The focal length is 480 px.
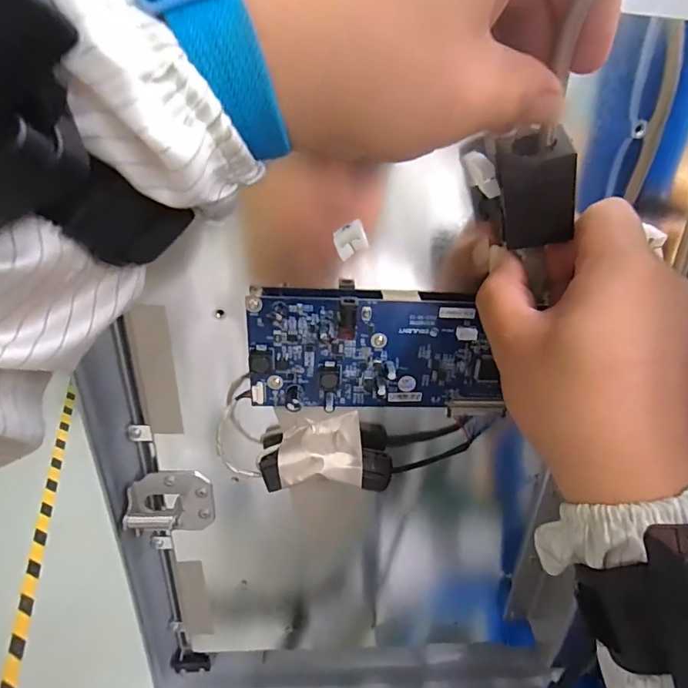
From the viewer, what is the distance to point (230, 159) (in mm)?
135

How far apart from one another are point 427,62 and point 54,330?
126 millimetres

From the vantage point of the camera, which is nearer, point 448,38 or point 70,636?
point 448,38

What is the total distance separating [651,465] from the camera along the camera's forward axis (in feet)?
0.560

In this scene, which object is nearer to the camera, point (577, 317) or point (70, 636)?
point (577, 317)

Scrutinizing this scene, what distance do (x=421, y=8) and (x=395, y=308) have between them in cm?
15.3

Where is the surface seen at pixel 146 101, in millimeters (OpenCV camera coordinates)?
(-44, -55, 114)

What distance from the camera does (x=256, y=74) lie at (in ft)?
0.404

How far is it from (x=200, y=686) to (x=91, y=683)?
3.852 ft

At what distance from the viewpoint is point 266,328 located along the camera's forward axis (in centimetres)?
26.2

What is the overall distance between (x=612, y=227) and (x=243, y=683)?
453 mm

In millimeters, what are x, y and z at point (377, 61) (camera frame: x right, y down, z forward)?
(9, -72, 126)

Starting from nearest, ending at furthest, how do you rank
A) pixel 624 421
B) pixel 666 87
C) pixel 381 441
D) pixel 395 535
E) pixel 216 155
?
pixel 216 155, pixel 624 421, pixel 666 87, pixel 381 441, pixel 395 535

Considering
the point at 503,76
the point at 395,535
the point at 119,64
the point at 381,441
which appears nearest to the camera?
the point at 119,64

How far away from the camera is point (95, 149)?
0.116m

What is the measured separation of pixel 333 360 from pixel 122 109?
0.176m

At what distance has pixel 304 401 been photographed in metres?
0.281

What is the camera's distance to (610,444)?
173 mm

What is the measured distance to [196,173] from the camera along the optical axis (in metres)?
0.126

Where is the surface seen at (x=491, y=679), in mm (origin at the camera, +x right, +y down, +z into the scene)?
(136, 309, 427)

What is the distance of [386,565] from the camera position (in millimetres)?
1001

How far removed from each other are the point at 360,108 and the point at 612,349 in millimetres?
124

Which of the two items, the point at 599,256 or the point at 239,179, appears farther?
the point at 599,256
